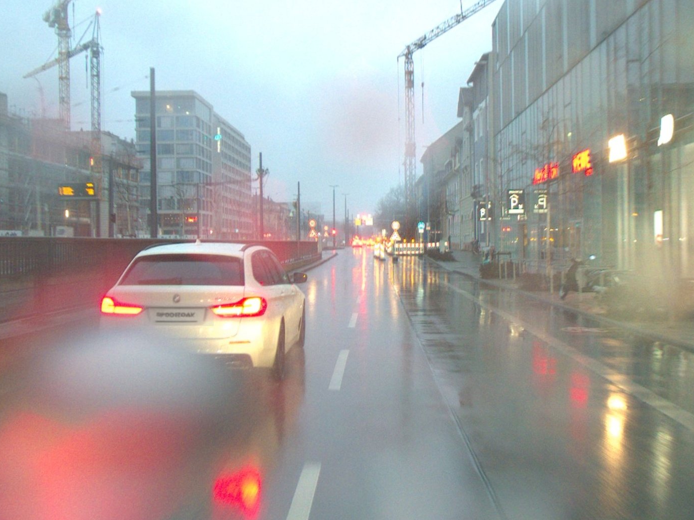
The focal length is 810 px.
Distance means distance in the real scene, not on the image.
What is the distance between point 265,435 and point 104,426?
1.38m

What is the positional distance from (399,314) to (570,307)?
4399cm

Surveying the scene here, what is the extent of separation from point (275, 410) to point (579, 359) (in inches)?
211

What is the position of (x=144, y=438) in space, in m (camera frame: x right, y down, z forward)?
(-1.75, 1.47, 7.11)

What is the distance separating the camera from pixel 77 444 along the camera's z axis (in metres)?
7.04

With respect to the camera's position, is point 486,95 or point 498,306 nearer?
point 498,306

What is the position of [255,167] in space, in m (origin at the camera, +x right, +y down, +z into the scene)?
(-0.82, -0.80, 7.30)

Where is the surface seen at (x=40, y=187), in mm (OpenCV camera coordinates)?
(-10109, -2276, 27012)

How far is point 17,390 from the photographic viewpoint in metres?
7.05

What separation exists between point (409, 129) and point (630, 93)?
47.2m

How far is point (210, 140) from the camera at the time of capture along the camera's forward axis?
7.40m

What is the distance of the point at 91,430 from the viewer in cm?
710

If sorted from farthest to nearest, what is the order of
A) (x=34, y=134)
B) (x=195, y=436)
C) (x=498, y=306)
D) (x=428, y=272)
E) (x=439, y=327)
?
(x=428, y=272) → (x=439, y=327) → (x=498, y=306) → (x=34, y=134) → (x=195, y=436)

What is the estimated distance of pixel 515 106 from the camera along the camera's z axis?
5341 centimetres

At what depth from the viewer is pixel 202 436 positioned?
7100 mm

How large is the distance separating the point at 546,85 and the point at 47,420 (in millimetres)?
40089

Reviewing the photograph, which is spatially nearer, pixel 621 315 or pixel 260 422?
pixel 260 422

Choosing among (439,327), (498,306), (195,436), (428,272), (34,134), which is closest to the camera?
(195,436)

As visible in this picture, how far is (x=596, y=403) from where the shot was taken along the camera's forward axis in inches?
324

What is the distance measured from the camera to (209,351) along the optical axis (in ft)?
23.9

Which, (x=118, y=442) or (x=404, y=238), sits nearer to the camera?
(x=118, y=442)

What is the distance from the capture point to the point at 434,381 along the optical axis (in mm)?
63302

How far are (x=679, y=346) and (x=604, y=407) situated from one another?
5331mm
